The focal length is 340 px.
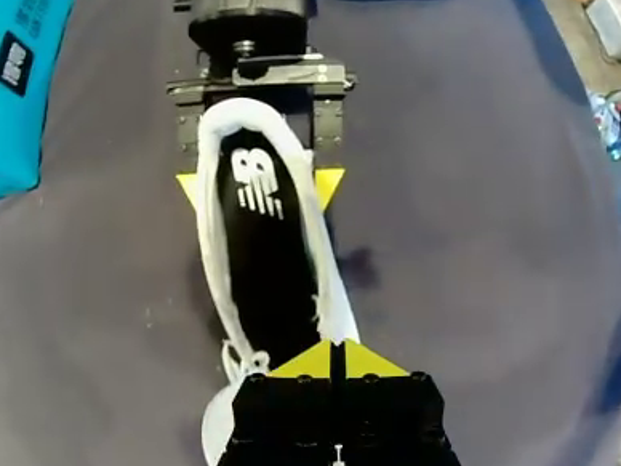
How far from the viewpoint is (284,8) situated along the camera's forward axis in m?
0.14

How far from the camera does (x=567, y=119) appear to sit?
294 mm

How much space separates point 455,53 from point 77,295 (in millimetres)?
444

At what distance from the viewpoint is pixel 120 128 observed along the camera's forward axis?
27.3cm

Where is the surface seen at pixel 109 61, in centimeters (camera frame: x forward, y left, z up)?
(27.6, 21.6, 17.3)

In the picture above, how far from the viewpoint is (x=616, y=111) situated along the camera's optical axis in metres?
0.71

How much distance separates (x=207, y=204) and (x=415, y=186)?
175 mm

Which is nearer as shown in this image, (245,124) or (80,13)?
(245,124)

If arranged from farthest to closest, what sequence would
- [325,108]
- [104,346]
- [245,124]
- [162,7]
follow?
[162,7], [104,346], [325,108], [245,124]

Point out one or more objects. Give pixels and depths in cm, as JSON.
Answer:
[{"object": "black insole", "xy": [266, 253], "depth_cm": 23.5}]

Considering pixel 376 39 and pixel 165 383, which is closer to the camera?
pixel 165 383

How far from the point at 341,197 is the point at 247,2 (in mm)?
174

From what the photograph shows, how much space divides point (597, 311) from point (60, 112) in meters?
0.64

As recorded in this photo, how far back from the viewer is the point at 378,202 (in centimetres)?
27.8

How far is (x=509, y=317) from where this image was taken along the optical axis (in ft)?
0.91

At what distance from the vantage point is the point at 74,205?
266 mm

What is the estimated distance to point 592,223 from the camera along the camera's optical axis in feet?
0.94

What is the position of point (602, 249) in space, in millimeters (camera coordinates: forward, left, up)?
(286, -337, -26)
